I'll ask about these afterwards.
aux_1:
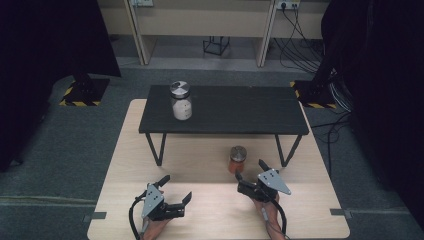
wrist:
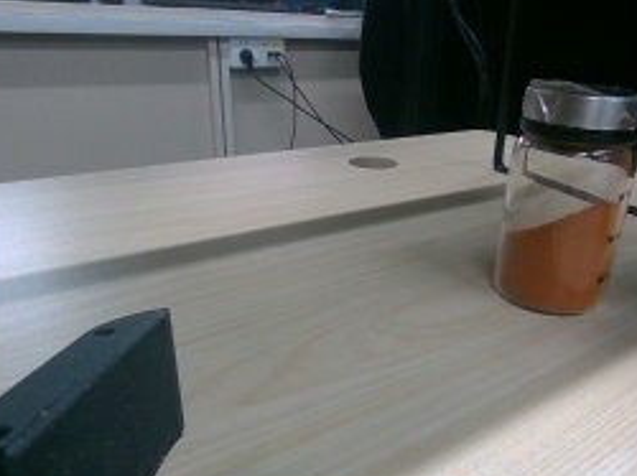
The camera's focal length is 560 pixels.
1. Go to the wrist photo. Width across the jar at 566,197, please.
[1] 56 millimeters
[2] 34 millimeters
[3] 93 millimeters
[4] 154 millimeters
1
